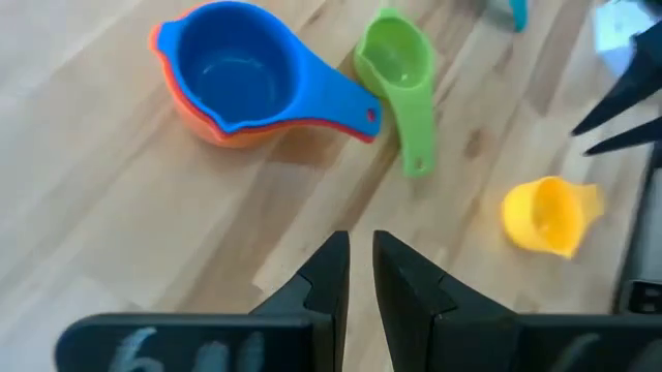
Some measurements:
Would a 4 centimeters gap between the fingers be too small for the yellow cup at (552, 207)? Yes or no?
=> Yes.
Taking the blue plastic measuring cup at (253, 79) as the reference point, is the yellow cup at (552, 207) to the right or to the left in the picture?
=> Right.
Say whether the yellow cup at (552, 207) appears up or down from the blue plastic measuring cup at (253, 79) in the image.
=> Down.
